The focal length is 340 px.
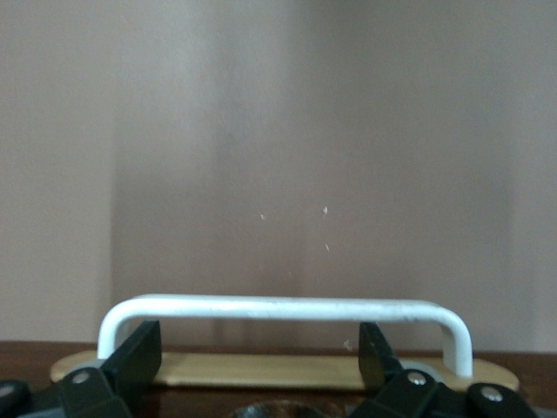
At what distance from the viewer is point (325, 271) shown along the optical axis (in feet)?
0.977

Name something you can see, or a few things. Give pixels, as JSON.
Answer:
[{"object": "handle", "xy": [278, 306]}]

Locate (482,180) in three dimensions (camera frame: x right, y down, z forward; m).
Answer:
(0.177, -0.028, 0.295)

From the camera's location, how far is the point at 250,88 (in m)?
0.292

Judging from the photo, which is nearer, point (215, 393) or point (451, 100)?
point (215, 393)

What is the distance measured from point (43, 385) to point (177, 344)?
0.153m

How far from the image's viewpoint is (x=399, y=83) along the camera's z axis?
29.2 cm

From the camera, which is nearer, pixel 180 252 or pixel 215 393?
pixel 215 393

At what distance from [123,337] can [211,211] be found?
0.153 m

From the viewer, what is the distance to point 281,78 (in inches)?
11.49

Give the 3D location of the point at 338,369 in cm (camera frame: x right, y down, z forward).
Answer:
(2.5, 7.0, 15.0)

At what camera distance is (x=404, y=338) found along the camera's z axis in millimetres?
300

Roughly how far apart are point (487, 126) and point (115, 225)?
33.9 cm

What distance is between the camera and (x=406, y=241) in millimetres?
297

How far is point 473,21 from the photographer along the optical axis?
0.289 m

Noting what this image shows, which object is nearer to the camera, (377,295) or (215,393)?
(215,393)

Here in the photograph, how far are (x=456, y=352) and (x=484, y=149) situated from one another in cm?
21.1

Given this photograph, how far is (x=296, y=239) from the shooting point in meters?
0.297
